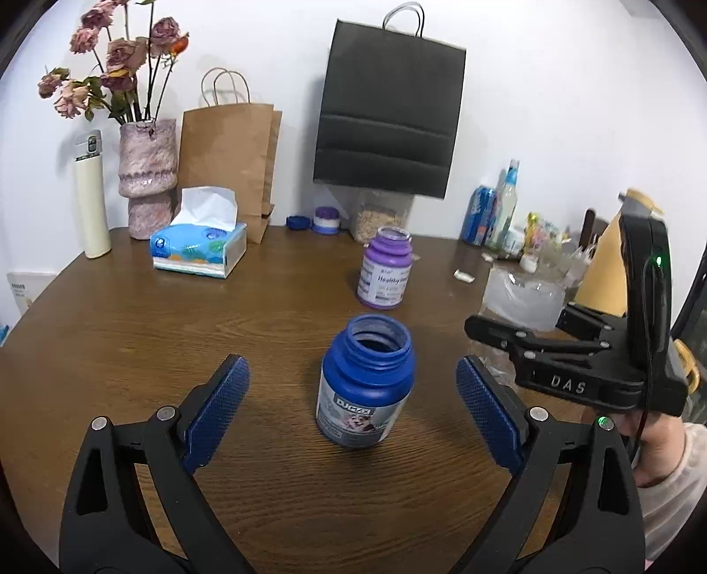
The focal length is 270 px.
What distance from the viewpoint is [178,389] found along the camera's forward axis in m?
0.193

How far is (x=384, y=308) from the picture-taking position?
35.5 cm

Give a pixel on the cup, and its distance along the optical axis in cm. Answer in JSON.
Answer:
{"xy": [521, 300], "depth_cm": 17.9}

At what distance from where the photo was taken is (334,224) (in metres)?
0.570

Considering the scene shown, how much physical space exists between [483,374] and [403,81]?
0.475 meters

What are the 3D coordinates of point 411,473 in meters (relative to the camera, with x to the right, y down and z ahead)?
(0.046, 0.148, 0.167)

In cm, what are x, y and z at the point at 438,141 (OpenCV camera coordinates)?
(15.7, -25.4, 43.1)

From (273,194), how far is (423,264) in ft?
1.128

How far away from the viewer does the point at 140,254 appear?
14.79 inches

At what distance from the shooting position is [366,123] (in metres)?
0.409

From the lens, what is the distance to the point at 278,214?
57.4 centimetres

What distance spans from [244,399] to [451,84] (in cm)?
56.2

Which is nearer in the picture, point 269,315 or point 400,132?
point 269,315

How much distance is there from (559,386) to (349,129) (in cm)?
45.3

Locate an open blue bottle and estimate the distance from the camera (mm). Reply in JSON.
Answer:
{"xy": [364, 384], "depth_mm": 149}

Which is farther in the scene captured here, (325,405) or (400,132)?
(400,132)

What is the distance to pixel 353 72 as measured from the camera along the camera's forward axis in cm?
36.1

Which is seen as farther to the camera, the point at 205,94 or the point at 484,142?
the point at 484,142

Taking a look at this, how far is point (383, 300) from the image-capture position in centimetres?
34.9
